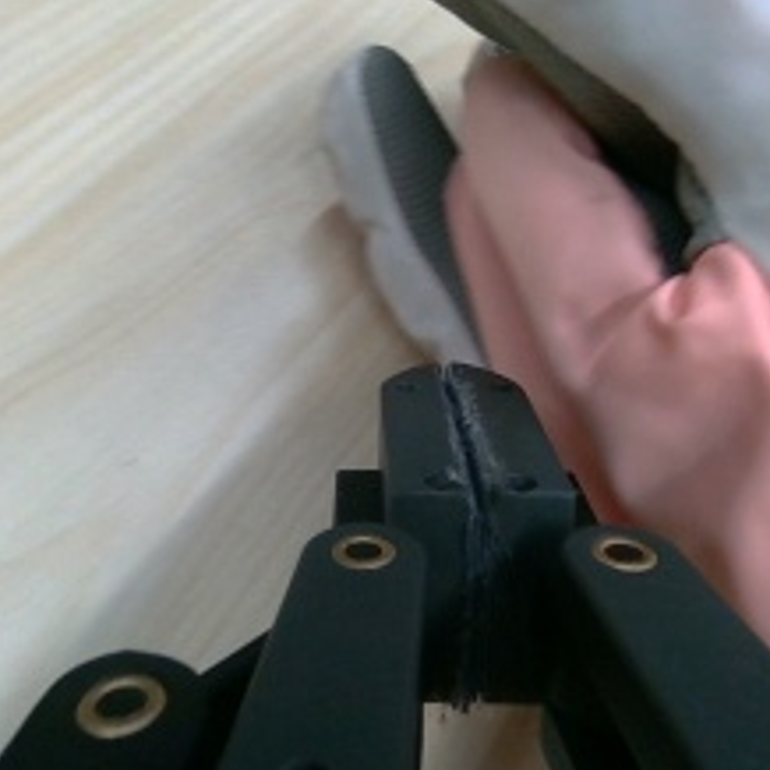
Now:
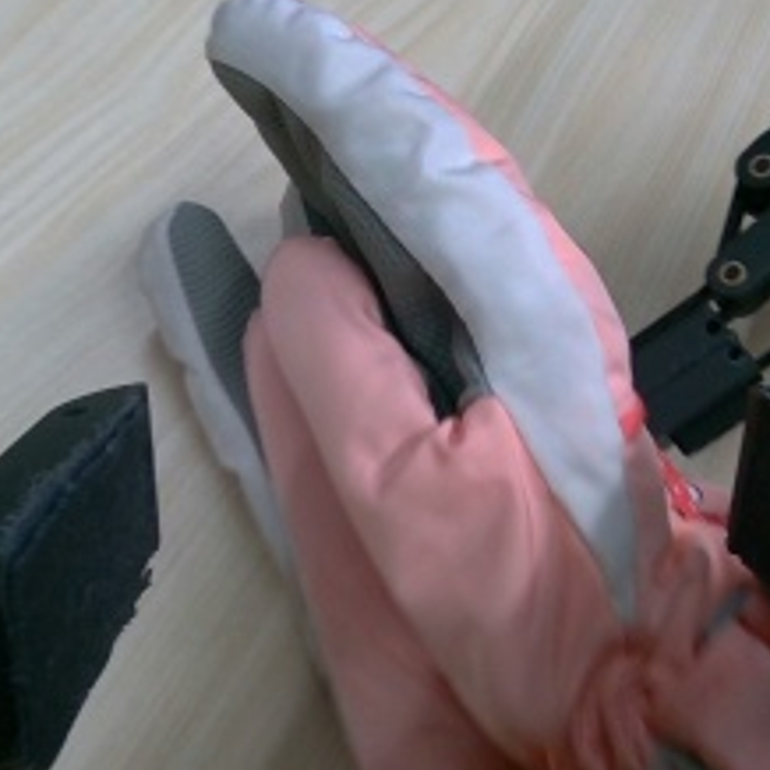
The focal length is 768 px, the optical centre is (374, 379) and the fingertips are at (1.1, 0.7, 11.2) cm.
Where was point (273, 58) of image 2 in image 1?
out of view
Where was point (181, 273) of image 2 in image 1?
[374, 120]
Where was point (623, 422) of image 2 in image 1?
out of view
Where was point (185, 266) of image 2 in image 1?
[377, 112]
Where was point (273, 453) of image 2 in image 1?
[486, 320]
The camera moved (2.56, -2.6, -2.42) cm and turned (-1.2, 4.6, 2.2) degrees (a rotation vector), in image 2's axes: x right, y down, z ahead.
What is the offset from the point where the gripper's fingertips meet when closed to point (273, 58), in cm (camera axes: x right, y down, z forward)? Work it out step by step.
Match in image 1: out of view, so can't triangulate
Estimated depth ≈ 13.0 cm
Right of the camera = (x - centre x) × depth / focal length = (273 - 374) × 13.0 / 768 = -1.7 cm
Down from the camera = (y - centre y) × depth / focal length = (58 - 379) × 13.0 / 768 = -5.4 cm
From the fingertips = (right, down, depth) - fingertips = (-1.7, -5.4, 13.0) - (1.1, 0.7, 11.2) = (-2.8, -6.1, 1.8) cm
If I closed now, would that point be between the fingertips? no
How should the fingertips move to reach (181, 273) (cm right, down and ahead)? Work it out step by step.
Match in image 1: (374, 120)
Lens distortion: small
Without the rotation = (374, 120) rotated by (1.2, -4.6, -2.2) degrees = (302, 102)
Parallax in y = 102 - 273 = -171 px
Pixels from centre = 102 - 379 = -277 px
Depth = (focal length × move down - pixels from centre × move ahead) / parallax = (768 × (-2.6) - (-277) × (-2.42)) / (-171) = (-1996.8 - 670.34) / (-171) = -2667.14 / (-171) = 15.6 cm
Right of the camera = (x - centre x) × depth / focal length = (181 - 374) × 15.6 / 768 = -3.9 cm
Down from the camera = (y - centre y) × depth / focal length = (273 - 379) × 15.6 / 768 = -2.2 cm
From the fingertips = (right, down, depth) - fingertips = (-3.9, -2.2, 15.6) - (1.1, 0.7, 11.2) = (-5.0, -2.9, 4.4) cm
If I closed now, would that point be between the fingertips? no
